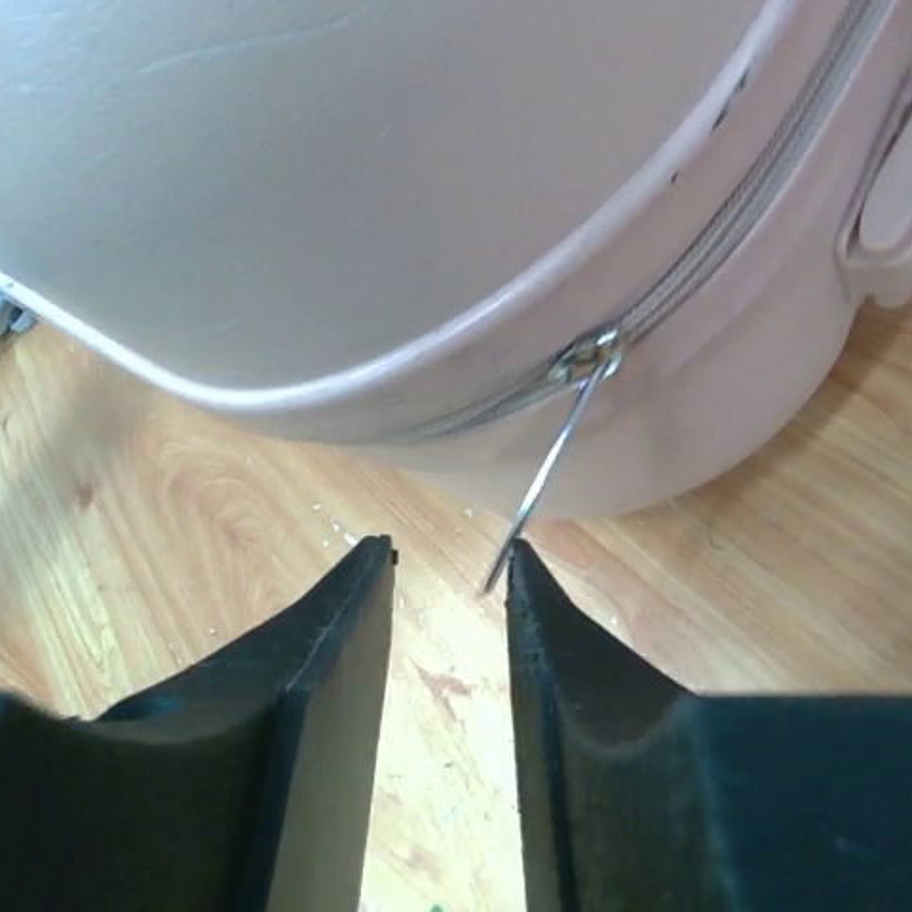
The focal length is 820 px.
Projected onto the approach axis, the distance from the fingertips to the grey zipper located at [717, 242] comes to 39 millimetres.
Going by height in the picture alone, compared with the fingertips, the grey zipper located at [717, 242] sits higher.
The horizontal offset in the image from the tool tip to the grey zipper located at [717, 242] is 48 millimetres to the right.
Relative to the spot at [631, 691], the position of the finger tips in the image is higher.
